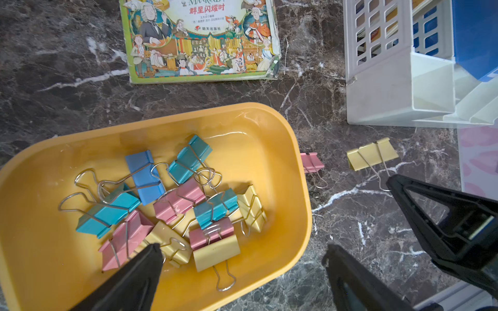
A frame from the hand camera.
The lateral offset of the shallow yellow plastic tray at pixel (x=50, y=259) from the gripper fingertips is 15.9cm to the left.
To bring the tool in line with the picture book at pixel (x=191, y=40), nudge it left.
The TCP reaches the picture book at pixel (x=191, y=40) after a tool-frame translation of 6.3cm to the left, 10.9cm up and 18.4cm forward.
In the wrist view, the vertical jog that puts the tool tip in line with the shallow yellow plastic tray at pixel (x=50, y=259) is 4.9cm down.
